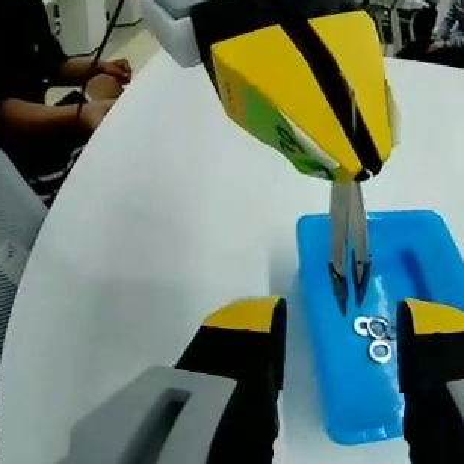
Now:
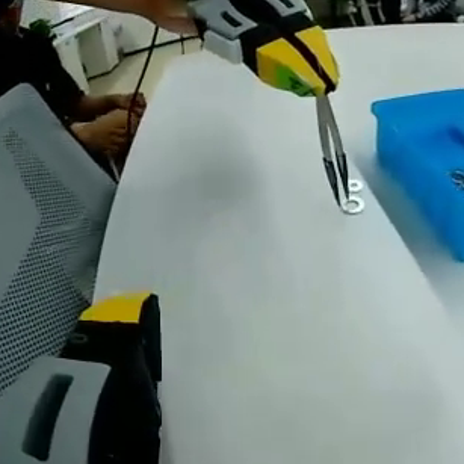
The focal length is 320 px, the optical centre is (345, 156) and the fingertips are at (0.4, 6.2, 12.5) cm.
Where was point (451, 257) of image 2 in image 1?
[326, 433]
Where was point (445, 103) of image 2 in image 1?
[405, 226]
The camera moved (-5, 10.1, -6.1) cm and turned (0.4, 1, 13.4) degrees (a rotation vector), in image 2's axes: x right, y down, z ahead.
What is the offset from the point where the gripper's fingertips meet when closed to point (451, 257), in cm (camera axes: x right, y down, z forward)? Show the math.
Match in image 1: (326, 433)
Lens distortion: too large to triangulate
Estimated depth ≈ 20.9 cm
Right of the camera ≈ 7.5 cm
Down from the camera ≈ 7.2 cm
From the fingertips = (right, down, depth) − fingertips = (7.5, 7.2, 20.9) − (0.4, 6.2, 12.5) = (7.1, 1.0, 8.4) cm
Between the fingers? no
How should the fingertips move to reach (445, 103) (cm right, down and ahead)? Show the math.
Match in image 1: (405, 226)
Lens distortion: small
With the camera's turn undone = (405, 226) rotated by (-0.4, -1, -13.4) degrees = (414, 213)
Parallax in y = 213 − 103 = 110 px
Pixels from centre = 213 − 156 = 57 px
Depth = (focal length × move down − pixels from centre × move ahead) ÷ parallax = (320 × 10.1 − 57 × (-6.1)) ÷ 110 = (3232 − (-347.7)) ÷ 110 = 3579.7 ÷ 110 = 32.5 cm
Right of the camera ≈ 10.6 cm
Down from the camera ≈ -5.6 cm
From the fingertips = (right, down, depth) − fingertips = (10.6, -5.6, 32.5) − (0.4, 6.2, 12.5) = (10.2, -11.8, 20.0) cm
Between the fingers? no
